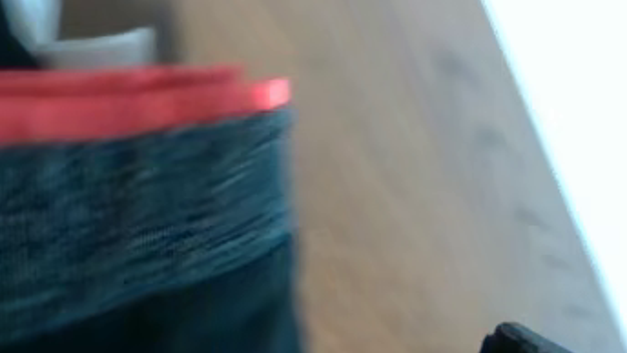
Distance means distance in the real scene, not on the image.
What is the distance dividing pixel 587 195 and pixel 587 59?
0.209 meters

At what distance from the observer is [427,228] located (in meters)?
0.425

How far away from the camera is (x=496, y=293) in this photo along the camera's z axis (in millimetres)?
533

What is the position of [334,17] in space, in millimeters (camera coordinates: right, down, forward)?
(10, -87, 325)

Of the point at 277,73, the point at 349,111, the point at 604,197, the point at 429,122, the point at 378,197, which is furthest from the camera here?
the point at 604,197

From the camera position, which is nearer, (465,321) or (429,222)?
(429,222)

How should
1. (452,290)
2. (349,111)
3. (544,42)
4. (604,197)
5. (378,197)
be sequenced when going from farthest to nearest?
(604,197) → (544,42) → (452,290) → (378,197) → (349,111)

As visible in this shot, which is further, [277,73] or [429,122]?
[429,122]

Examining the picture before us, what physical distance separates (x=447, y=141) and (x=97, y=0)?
0.982ft

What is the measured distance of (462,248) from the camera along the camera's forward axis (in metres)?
0.471

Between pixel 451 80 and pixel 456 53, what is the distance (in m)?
0.023

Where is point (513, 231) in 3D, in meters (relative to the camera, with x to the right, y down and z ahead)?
(0.173, 0.048, 0.561)

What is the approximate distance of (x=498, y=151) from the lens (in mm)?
528

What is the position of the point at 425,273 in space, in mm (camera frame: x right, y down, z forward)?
(74, 66, 425)

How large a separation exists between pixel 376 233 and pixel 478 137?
0.544 ft

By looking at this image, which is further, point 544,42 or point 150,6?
point 544,42

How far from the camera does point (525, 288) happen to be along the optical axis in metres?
0.592

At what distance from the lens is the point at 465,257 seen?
18.82 inches

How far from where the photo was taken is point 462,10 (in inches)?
18.08

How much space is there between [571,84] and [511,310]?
0.667ft

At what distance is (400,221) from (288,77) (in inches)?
5.57

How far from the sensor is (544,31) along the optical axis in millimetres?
503

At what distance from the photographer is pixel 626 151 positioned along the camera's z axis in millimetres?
595
